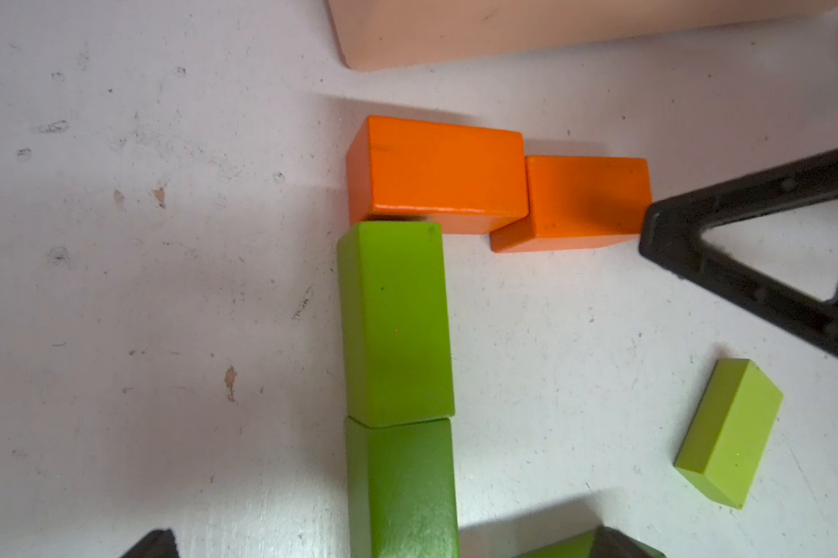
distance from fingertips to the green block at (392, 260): 7.6 cm
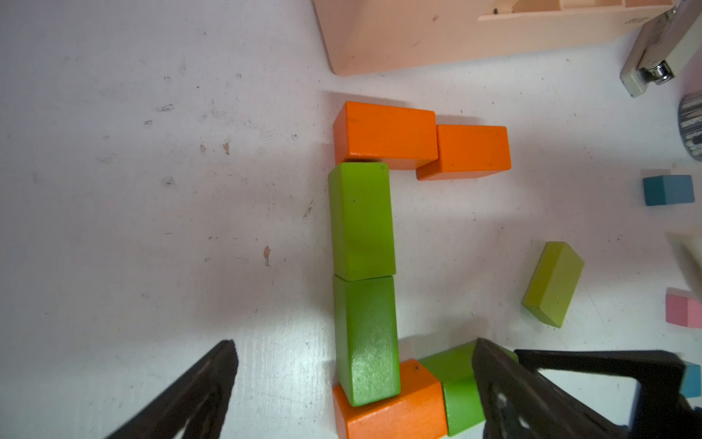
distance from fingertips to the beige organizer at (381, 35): 14.6 cm
